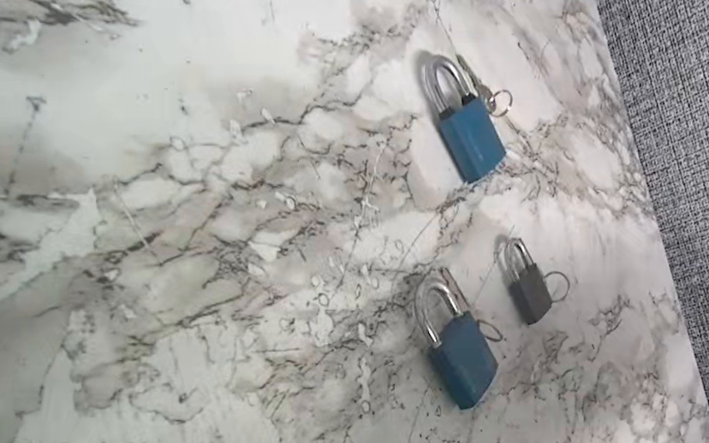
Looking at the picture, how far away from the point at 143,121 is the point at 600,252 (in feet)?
1.246

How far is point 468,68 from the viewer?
15.69 inches

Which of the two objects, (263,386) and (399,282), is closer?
(263,386)

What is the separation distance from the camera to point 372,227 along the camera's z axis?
288 mm

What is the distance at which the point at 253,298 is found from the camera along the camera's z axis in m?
0.231

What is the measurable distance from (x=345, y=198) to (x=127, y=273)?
0.107 metres

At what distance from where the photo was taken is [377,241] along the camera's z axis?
0.287 metres

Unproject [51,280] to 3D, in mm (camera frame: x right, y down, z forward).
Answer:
(-85, 18, 189)

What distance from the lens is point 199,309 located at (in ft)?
0.706

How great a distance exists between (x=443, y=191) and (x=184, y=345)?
17.9 cm

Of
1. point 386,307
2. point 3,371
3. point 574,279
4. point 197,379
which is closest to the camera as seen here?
point 3,371

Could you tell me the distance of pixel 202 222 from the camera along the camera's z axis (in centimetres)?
22.8

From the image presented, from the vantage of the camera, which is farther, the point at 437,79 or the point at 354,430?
the point at 437,79

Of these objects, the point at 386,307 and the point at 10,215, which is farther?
the point at 386,307

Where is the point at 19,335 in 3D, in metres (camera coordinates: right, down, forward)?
(-0.090, 0.031, 0.179)

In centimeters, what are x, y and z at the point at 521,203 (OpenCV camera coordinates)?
(12.0, -1.1, 39.9)

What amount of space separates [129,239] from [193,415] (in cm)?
5.8

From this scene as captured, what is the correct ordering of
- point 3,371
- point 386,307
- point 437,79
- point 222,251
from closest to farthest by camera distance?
point 3,371 → point 222,251 → point 386,307 → point 437,79

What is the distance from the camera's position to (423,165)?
0.332m

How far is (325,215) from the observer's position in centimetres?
27.0

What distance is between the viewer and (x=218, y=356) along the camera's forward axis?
0.700ft

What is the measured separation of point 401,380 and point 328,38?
0.162 meters

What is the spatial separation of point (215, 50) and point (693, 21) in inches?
23.71
